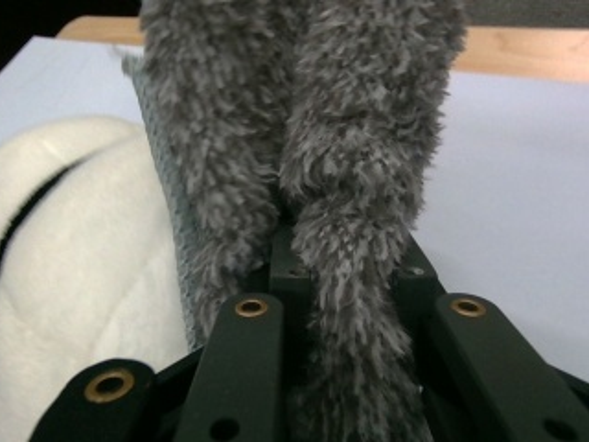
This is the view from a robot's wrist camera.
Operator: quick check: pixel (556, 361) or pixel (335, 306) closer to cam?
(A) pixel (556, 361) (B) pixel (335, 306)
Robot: B
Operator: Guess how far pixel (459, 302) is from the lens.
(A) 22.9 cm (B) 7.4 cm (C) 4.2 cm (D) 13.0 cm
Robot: B
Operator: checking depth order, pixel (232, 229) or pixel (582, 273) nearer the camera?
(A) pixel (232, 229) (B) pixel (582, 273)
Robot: A
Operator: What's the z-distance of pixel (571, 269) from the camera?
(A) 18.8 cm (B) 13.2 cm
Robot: A
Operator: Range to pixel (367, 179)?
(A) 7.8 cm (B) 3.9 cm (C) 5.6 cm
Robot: A
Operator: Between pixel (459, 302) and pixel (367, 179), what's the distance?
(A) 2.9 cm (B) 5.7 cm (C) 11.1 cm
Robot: A
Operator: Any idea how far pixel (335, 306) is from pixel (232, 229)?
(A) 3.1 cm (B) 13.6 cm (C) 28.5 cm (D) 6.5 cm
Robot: A
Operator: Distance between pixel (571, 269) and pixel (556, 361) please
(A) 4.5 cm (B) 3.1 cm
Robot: A
